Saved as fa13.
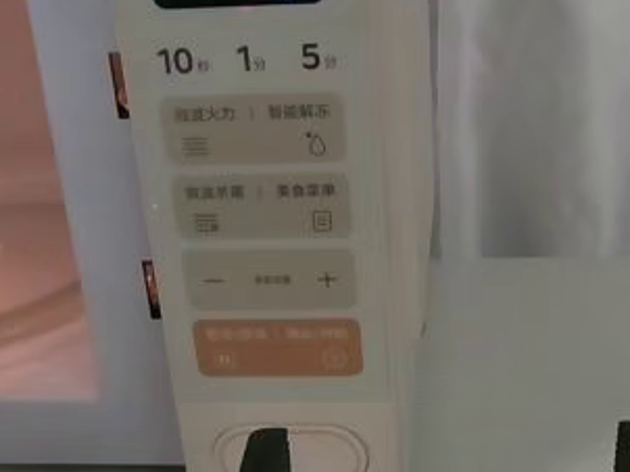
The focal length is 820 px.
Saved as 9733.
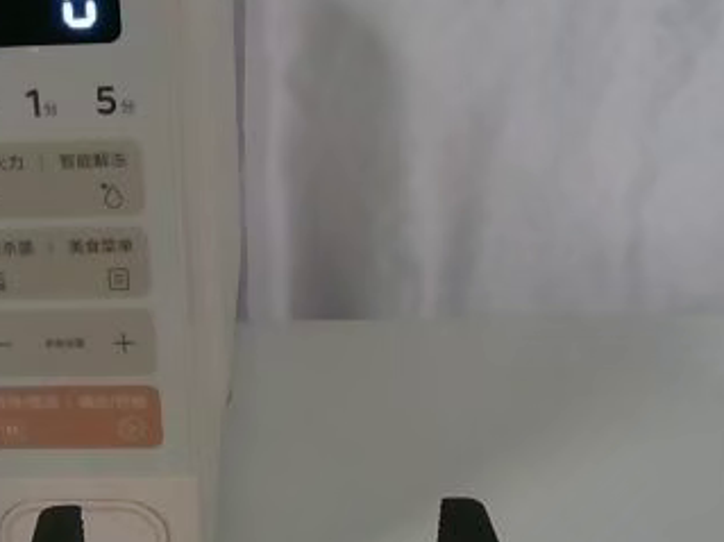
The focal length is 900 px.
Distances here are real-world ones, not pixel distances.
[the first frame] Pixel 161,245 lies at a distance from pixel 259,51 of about 3 inches.
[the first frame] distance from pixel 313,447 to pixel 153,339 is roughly 3 inches
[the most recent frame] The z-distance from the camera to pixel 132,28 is 9 inches.
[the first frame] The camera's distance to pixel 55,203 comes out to 12 inches.
